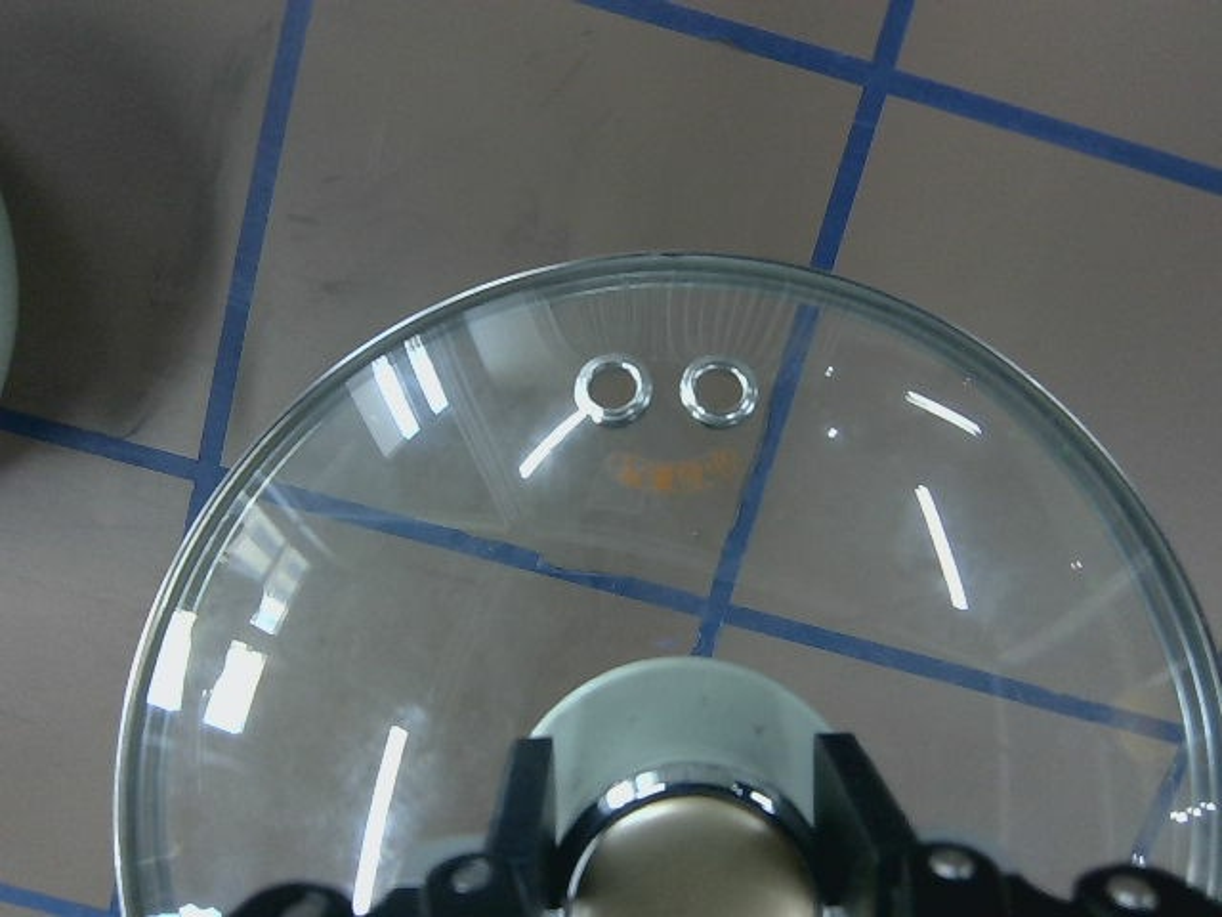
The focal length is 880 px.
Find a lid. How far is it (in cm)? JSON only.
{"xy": [808, 520], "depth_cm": 35.8}
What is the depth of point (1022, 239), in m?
0.371
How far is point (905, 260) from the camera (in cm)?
37.3
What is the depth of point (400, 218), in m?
0.371
